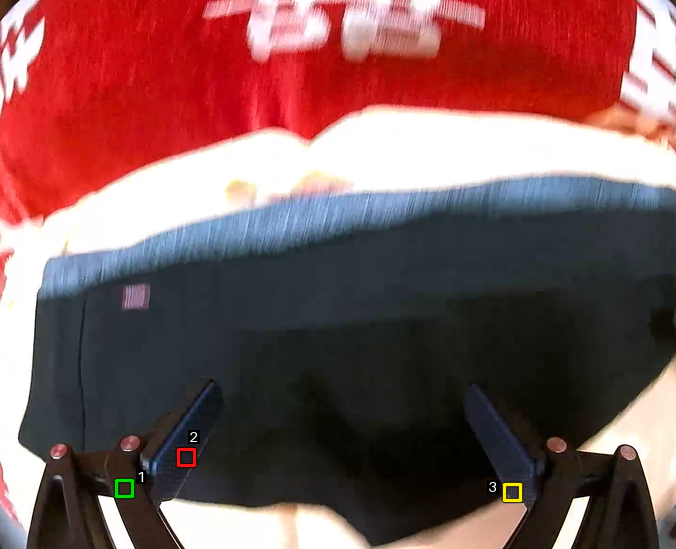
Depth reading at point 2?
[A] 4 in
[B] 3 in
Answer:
B
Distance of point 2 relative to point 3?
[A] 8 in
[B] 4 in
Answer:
B
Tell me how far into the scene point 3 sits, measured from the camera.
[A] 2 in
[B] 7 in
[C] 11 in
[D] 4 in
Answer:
A
